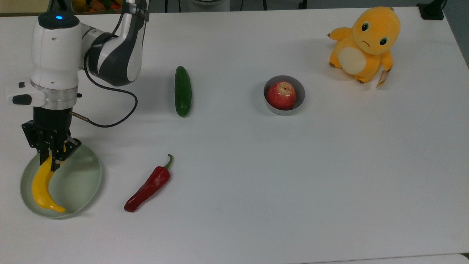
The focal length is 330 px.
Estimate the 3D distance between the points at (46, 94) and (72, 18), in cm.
15.5
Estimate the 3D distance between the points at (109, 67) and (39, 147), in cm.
26.1
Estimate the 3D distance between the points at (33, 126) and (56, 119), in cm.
9.6
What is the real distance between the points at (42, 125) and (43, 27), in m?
0.21
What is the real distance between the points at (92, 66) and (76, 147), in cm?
18.9
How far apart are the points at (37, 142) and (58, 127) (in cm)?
8.4
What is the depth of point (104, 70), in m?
0.68
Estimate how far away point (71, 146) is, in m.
0.72
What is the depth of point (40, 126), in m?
0.68
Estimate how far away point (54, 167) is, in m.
0.77
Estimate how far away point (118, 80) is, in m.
0.69
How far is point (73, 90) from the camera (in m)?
0.67
